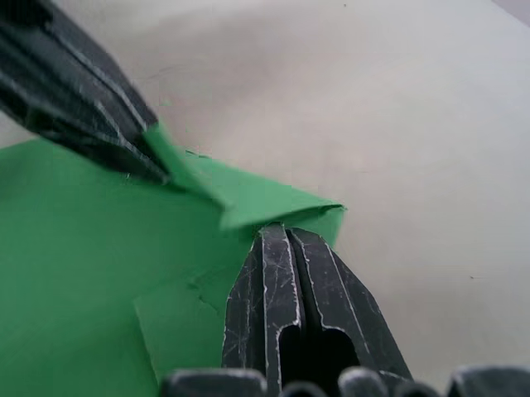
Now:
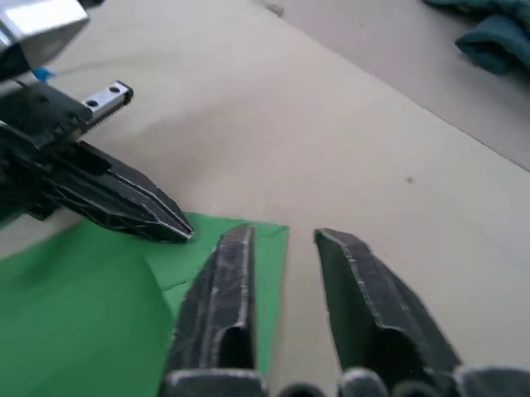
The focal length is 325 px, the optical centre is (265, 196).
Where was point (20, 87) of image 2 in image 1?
out of view
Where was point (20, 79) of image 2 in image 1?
out of view
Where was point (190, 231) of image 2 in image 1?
moved
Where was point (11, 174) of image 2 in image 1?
out of view
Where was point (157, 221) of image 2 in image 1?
moved
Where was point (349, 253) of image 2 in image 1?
on the gripper
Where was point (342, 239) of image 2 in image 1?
on the gripper
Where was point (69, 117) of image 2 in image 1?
moved
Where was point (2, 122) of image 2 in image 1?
out of view
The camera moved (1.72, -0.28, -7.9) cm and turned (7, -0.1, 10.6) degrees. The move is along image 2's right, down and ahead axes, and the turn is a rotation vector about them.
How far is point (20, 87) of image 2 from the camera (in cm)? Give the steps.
Match in image 1: out of view, so can't triangulate
Depth by eye ≈ 13.6 cm
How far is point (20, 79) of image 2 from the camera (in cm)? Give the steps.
Match in image 1: out of view, so can't triangulate
Depth by eye ≈ 13.7 cm
